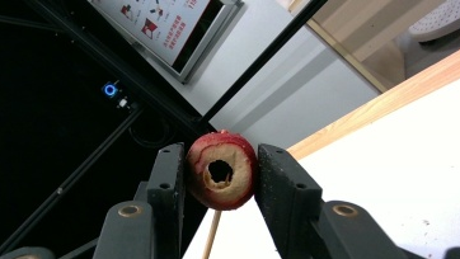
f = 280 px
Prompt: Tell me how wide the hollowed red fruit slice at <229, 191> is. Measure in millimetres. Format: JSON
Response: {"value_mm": 26}

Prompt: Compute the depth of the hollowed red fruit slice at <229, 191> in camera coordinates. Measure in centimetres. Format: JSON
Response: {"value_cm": 10.7}

